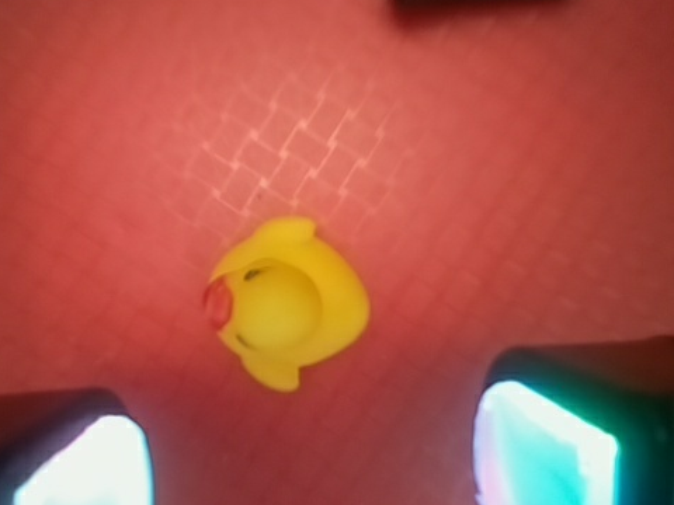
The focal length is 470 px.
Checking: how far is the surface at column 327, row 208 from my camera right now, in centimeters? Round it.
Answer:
Approximately 11cm.
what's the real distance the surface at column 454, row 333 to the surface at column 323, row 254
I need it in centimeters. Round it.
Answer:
Somewhere around 4cm.
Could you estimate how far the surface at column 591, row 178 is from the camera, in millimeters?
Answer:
Depth: 112mm.
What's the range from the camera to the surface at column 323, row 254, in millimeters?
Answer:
About 96mm from the camera.
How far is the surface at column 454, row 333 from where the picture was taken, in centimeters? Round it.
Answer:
Estimated at 11cm.
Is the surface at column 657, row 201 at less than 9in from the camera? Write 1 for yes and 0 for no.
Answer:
1
